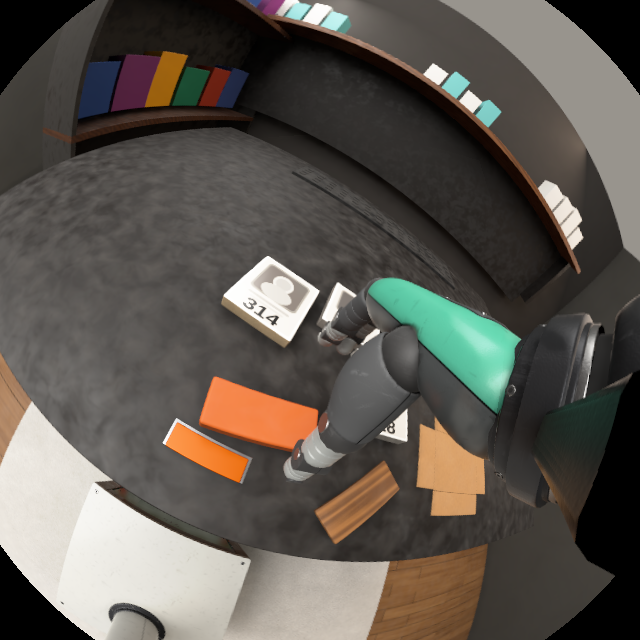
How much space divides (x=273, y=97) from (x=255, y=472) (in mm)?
1848

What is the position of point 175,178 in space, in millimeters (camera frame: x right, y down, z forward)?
(-382, -374, 462)

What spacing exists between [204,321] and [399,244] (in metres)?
0.88

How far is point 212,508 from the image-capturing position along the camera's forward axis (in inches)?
6.96

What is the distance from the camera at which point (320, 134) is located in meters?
1.19

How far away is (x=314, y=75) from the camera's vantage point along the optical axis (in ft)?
2.95

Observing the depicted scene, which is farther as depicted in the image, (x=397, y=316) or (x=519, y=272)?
(x=519, y=272)

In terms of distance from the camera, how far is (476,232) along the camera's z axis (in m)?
1.34

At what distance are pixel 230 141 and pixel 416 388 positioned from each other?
3.950ft

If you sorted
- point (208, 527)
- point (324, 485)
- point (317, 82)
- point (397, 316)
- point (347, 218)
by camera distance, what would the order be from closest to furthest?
point (397, 316), point (208, 527), point (324, 485), point (347, 218), point (317, 82)

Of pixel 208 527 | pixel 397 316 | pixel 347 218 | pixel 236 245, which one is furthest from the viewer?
pixel 347 218

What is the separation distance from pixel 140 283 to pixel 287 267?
0.28 m

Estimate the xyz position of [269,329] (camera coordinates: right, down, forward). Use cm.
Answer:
(-7.3, 1.4, 33.6)

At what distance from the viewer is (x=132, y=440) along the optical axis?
0.17 m

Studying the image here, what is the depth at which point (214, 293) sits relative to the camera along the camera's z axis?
1.124 feet

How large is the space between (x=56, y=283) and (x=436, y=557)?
1992mm

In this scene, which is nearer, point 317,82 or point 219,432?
point 219,432

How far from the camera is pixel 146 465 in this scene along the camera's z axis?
6.59 inches

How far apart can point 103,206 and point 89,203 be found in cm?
4.4

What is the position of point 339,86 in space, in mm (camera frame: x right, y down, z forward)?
(119, -1429, 933)

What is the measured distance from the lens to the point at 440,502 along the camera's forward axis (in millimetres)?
303

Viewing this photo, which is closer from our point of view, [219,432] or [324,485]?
[219,432]

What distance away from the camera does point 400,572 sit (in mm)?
682
